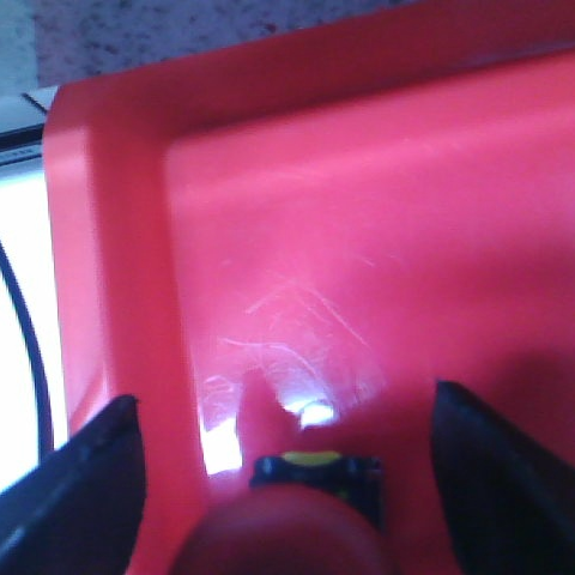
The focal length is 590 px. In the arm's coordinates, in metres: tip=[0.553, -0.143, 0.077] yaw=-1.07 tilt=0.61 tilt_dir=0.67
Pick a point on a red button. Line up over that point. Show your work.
Red button: pixel (283, 532)
Going straight down, the gripper lands at: (316, 430)
Offset right in the picture ≈ -0.007 m
Offset up in the picture ≈ -0.021 m
Picture right, in the arm's axes = (cos(yaw), sin(yaw)) = (cos(-1.07), sin(-1.07)) = (0.480, -0.877)
Picture up, in the arm's axes = (-sin(yaw), cos(yaw)) = (0.877, 0.480)
Move = offset right * picture right + offset up * picture up = -0.007 * (0.480, -0.877) + (-0.021) * (0.877, 0.480) = (-0.022, -0.004) m
Target = tip + move = (0.553, -0.143) + (-0.022, -0.004) = (0.531, -0.147) m
Length of the move = sqrt((-0.022)^2 + (-0.004)^2) = 0.022 m
Already lined up (within 0.02 m)? 0.022 >= 0.02, so no
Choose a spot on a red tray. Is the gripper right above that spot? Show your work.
Red tray: pixel (405, 216)
Going straight down, the gripper lands at: (316, 430)
Offset right in the picture ≈ 0.027 m
Offset up in the picture ≈ 0.060 m
Picture right, in the arm's axes = (cos(yaw), sin(yaw)) = (cos(-1.07), sin(-1.07)) = (0.480, -0.877)
Picture up, in the arm's axes = (-sin(yaw), cos(yaw)) = (0.877, 0.480)
Move = offset right * picture right + offset up * picture up = 0.027 * (0.480, -0.877) + 0.060 * (0.877, 0.480) = (0.066, 0.005) m
Target = tip + move = (0.553, -0.143) + (0.066, 0.005) = (0.619, -0.138) m
Length of the move = sqrt(0.066^2 + 0.005^2) = 0.066 m
Lined up (within 0.02 m)? 0.066 >= 0.02, so no
